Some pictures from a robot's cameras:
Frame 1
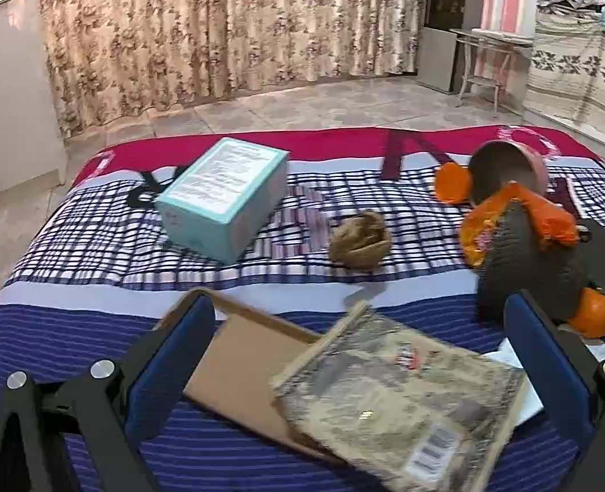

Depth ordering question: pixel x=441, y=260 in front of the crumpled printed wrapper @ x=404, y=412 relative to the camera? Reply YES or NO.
NO
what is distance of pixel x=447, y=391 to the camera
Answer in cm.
16.8 cm
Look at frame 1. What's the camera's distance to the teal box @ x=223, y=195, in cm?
26.9 cm
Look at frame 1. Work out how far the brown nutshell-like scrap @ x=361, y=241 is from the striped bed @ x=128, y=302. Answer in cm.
17.9 cm
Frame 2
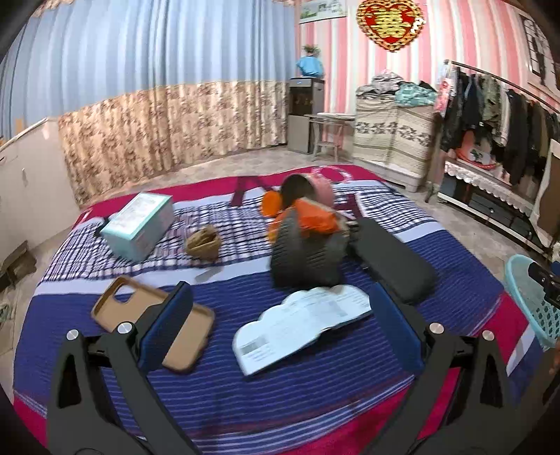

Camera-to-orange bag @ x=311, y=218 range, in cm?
21.7 cm
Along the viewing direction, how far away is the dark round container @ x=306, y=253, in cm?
21.4 cm
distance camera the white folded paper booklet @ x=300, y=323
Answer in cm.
17.4 cm
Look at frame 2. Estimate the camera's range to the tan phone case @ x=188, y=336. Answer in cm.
17.2 cm
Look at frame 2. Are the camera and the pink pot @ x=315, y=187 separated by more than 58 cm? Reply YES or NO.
NO
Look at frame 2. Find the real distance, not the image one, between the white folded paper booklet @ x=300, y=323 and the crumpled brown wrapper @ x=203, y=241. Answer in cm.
14.7 cm
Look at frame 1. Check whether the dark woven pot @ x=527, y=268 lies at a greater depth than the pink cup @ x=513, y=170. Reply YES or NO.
NO
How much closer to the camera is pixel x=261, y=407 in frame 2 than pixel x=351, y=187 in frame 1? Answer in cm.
22.4 cm
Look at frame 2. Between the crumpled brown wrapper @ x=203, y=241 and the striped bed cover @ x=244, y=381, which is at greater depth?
the crumpled brown wrapper
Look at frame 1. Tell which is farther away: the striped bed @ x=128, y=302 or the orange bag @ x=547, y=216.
the striped bed
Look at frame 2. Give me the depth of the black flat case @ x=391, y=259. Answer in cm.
24.8 cm
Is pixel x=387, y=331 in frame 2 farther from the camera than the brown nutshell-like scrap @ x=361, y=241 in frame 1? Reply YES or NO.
NO
